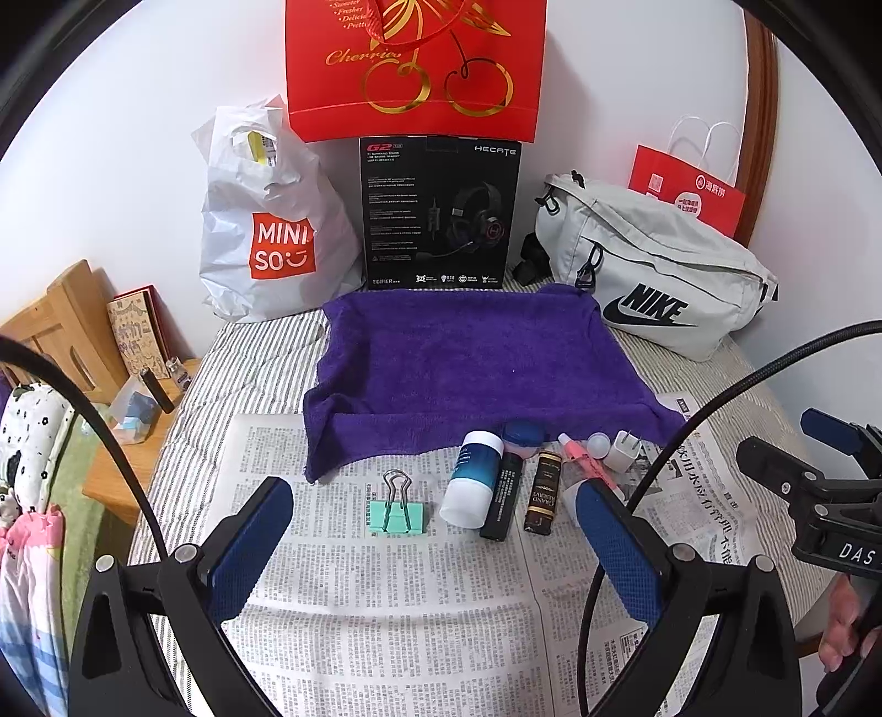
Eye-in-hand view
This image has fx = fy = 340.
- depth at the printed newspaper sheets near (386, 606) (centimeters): 20
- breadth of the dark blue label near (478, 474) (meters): 0.03
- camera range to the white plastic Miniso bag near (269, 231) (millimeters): 340
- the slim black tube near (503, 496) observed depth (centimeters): 26
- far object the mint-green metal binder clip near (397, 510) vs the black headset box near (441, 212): black headset box
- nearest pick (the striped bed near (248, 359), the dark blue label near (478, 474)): dark blue label
